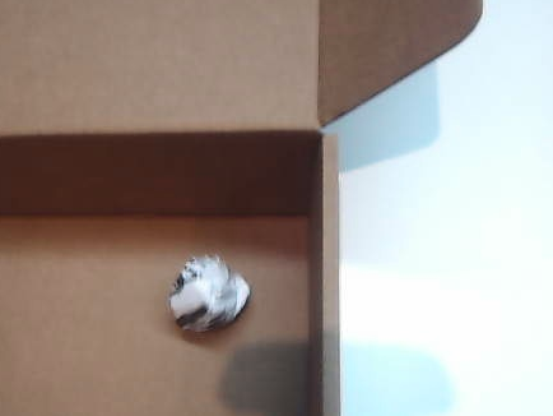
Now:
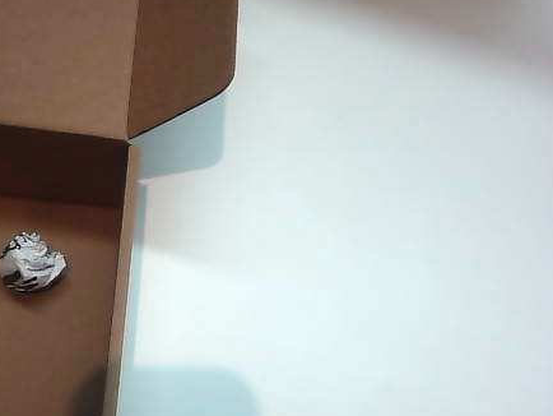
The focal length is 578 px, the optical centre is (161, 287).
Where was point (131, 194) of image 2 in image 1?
[333, 200]
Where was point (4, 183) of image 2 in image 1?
[165, 200]
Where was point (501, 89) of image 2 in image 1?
out of view
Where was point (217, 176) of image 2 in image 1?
[433, 159]
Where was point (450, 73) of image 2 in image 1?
out of view
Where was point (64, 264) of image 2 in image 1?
[247, 292]
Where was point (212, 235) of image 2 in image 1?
[435, 238]
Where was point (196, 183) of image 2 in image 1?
[406, 171]
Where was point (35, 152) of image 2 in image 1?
[200, 160]
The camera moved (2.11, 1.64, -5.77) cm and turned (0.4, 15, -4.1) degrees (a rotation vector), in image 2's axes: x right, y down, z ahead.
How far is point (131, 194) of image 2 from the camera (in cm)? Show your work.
Same point in image 1: (333, 200)
Lens distortion: small
With the camera's turn undone = (333, 200) rotated by (-0.4, -15, 4.1) degrees = (182, 214)
Disparity in x = 182 - 131 = 51 px
Pixels from centre = 182 - 161 = 21 px
Depth = (focal length * move right - pixels from centre * move ahead) / disparity = (578 * 2.11 - 21 * (-5.77)) / 51 = (1219.58 - (-121.17)) / 51 = 1340.75 / 51 = 26.3 cm
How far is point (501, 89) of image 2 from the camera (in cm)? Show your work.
Same point in image 1: out of view, so can't triangulate
Estimated depth ~ 38.6 cm
